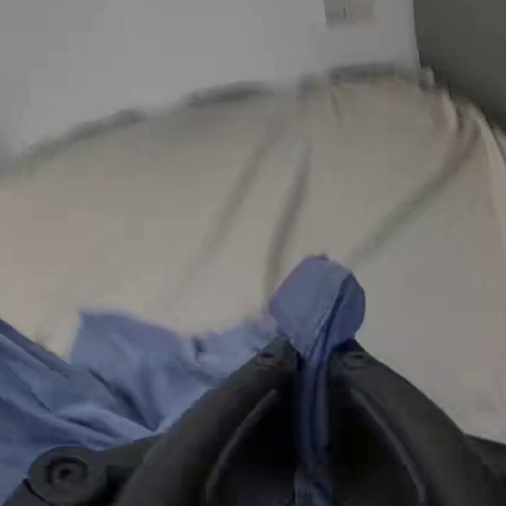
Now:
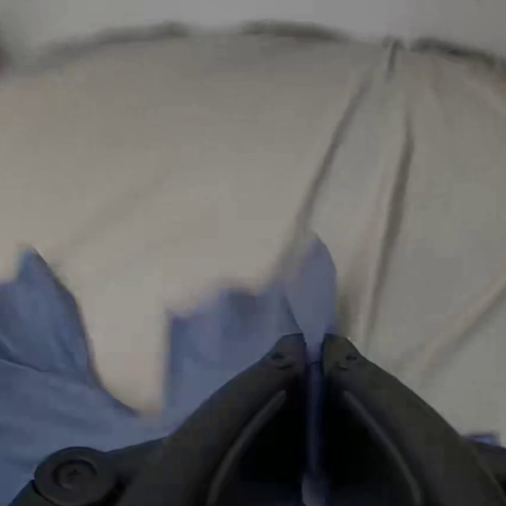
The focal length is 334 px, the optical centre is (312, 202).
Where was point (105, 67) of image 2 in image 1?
[79, 158]
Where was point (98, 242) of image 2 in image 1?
[97, 272]
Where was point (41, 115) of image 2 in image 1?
[37, 205]
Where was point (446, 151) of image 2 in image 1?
[338, 155]
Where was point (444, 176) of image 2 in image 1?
[333, 173]
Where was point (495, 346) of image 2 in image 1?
[367, 272]
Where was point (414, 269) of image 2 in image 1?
[304, 237]
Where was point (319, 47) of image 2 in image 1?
[246, 102]
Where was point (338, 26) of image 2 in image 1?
[260, 80]
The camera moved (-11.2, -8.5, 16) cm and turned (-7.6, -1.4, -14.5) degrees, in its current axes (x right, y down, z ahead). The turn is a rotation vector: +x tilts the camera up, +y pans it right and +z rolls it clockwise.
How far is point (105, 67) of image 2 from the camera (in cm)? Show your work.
In image 1: (79, 158)
Lens distortion: too large to triangulate
Depth ≈ 77.9 cm
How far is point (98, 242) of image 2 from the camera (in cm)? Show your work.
In image 1: (97, 272)
Lens distortion: too large to triangulate
Depth ≈ 34.0 cm
